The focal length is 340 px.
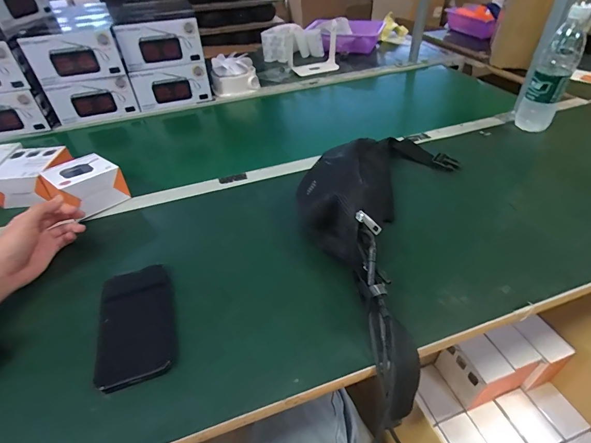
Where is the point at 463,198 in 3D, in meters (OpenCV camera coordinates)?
(0.294, -0.039, 0.592)

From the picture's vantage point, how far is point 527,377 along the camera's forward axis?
2.084 ft

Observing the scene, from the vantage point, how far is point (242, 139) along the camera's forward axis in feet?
3.373

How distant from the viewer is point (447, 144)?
0.701 meters

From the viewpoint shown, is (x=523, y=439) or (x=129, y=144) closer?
(x=523, y=439)

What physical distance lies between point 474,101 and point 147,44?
3.499 ft

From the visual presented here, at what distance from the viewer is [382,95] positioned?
1.087 m

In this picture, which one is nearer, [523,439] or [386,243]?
[386,243]

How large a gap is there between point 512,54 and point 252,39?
3.801ft

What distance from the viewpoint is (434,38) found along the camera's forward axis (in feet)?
4.359

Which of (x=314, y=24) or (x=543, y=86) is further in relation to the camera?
(x=314, y=24)

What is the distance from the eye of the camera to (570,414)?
611 mm

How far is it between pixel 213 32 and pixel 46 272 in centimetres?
133.9

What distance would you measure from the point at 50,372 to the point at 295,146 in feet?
2.964

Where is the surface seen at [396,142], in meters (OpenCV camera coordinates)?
(0.196, -0.154, 0.659)

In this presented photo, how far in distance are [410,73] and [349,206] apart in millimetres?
809

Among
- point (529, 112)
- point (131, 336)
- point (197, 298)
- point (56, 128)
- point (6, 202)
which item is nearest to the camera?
point (131, 336)

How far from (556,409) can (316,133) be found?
0.902 meters

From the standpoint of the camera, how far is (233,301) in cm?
46.5

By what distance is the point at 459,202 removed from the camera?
588 mm

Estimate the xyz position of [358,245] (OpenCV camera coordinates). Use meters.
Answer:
(0.082, 0.030, 0.435)

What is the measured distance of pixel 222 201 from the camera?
610mm

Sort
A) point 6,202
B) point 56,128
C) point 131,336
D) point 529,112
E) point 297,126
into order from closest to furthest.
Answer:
point 131,336 < point 6,202 < point 529,112 < point 56,128 < point 297,126
